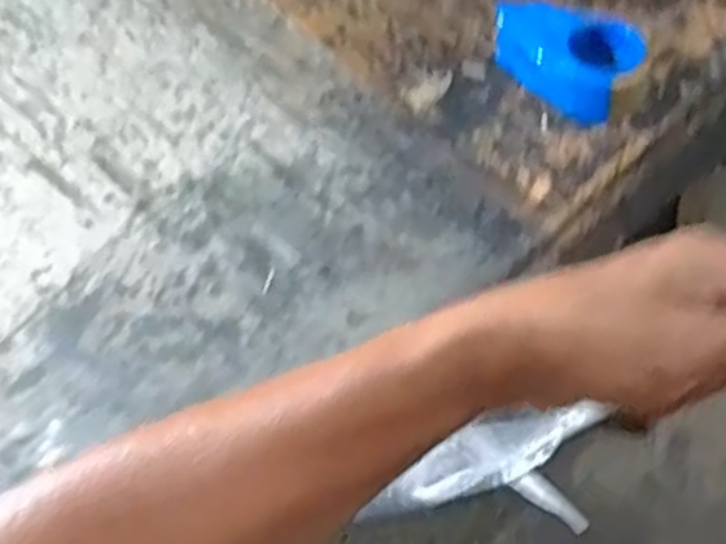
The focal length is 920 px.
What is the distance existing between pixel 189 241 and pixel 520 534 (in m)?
0.80

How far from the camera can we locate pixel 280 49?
0.97 m

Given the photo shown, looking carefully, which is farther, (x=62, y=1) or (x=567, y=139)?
(x=62, y=1)

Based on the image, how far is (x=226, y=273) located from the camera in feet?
2.70

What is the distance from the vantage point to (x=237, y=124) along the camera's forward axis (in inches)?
36.57

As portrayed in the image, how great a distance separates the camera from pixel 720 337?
0.30m

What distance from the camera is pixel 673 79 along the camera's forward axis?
888 millimetres

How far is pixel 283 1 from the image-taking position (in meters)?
1.04

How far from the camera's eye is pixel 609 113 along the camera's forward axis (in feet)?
2.87

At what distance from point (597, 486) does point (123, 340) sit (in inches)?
38.35

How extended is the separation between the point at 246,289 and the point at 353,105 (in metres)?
0.23

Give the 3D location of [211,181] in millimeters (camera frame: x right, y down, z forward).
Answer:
(-132, -84, 884)

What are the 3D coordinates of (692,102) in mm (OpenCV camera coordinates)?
(331, -170, 873)

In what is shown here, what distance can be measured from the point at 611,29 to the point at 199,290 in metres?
0.45

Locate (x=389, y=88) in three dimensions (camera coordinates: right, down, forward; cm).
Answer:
(3.0, -18.6, 93.5)

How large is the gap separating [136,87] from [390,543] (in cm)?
82.0

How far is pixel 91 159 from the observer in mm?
914

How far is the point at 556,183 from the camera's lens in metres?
0.84

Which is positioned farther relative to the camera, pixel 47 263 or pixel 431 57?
pixel 431 57

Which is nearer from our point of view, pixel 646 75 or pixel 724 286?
pixel 724 286

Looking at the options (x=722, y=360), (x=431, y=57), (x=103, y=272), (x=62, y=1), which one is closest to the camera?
(x=722, y=360)

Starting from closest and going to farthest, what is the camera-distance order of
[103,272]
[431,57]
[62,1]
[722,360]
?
[722,360] → [103,272] → [431,57] → [62,1]

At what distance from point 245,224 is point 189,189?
2.78 inches
